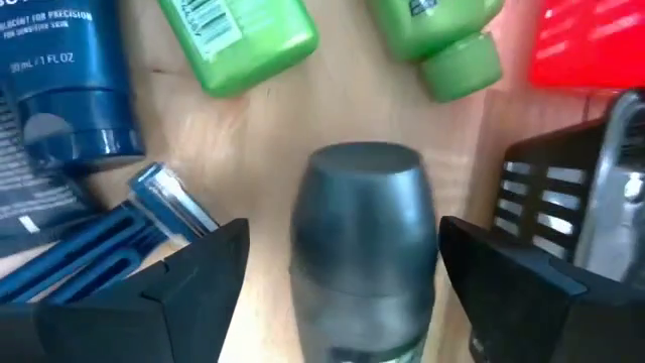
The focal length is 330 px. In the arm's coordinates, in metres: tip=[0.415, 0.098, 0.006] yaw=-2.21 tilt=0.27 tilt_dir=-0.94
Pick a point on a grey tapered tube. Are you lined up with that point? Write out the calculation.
Grey tapered tube: pixel (364, 232)
Spot straight below the gripper: (353, 238)
Error right in the picture ≈ -0.004 m
Error up in the picture ≈ 0.010 m
Picture right, in the arm's axes = (cos(yaw), sin(yaw)) = (cos(-2.21), sin(-2.21)) = (-0.597, -0.803)
Picture up, in the arm's axes = (-sin(yaw), cos(yaw)) = (0.803, -0.597)
Move = error right × picture right + error up × picture up = -0.004 × (-0.597, -0.803) + 0.010 × (0.803, -0.597) = (0.010, -0.003) m
New position = tip + move = (0.415, 0.098) + (0.010, -0.003) = (0.425, 0.095) m
Length of the move = √(0.010² + (-0.003)²) = 0.010 m
Lined up (within 0.02 m)? 0.010 < 0.02, so yes
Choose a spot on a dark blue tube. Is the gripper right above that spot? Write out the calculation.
Dark blue tube: pixel (60, 91)
Spot straight below the gripper: (353, 238)
Error right in the picture ≈ -0.083 m
Error up in the picture ≈ 0.046 m
Picture right, in the arm's axes = (cos(yaw), sin(yaw)) = (cos(-2.21), sin(-2.21)) = (-0.597, -0.803)
Picture up, in the arm's axes = (-sin(yaw), cos(yaw)) = (0.803, -0.597)
Move = error right × picture right + error up × picture up = -0.083 × (-0.597, -0.803) + 0.046 × (0.803, -0.597) = (0.086, 0.039) m
New position = tip + move = (0.415, 0.098) + (0.086, 0.039) = (0.501, 0.137) m
Length of the move = √(0.086² + 0.039²) = 0.094 m
Lined up (within 0.02 m)? 0.094 ≥ 0.02, so no
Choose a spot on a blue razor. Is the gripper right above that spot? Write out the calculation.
Blue razor: pixel (91, 251)
Spot straight below the gripper: (353, 238)
Error right in the picture ≈ -0.086 m
Error up in the picture ≈ -0.004 m
Picture right, in the arm's axes = (cos(yaw), sin(yaw)) = (cos(-2.21), sin(-2.21)) = (-0.597, -0.803)
Picture up, in the arm's axes = (-sin(yaw), cos(yaw)) = (0.803, -0.597)
Move = error right × picture right + error up × picture up = -0.086 × (-0.597, -0.803) + (-0.004) × (0.803, -0.597) = (0.048, 0.071) m
New position = tip + move = (0.415, 0.098) + (0.048, 0.071) = (0.463, 0.169) m
Length of the move = √(0.048² + 0.071²) = 0.086 m
Lined up (within 0.02 m)? 0.086 ≥ 0.02, so no
